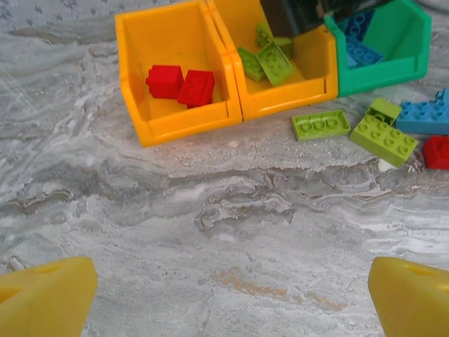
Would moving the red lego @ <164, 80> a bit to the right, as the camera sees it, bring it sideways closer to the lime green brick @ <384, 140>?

yes

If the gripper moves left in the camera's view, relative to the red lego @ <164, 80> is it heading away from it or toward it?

toward it

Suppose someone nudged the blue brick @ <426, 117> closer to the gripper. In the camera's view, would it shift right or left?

left

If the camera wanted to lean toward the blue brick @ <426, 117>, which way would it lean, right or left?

right

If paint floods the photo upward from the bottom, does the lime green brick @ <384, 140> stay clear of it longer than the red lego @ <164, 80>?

no

